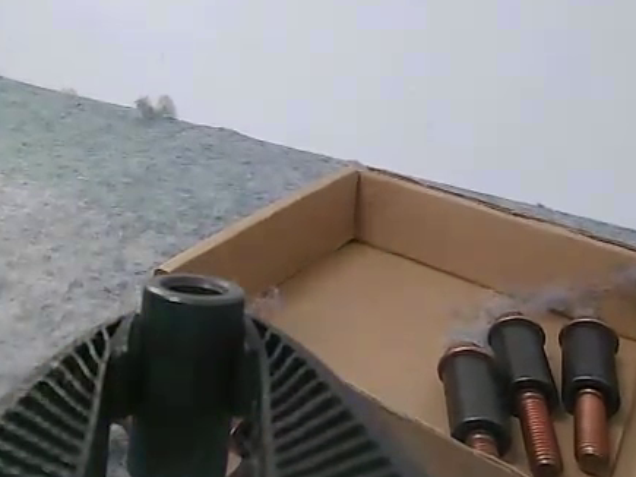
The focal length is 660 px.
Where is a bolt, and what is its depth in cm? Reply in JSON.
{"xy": [516, 338], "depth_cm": 25.1}
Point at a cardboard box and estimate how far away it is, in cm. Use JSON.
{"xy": [386, 265], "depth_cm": 33.1}
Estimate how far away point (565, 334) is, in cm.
26.1
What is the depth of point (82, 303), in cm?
29.0
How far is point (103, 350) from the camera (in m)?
0.11
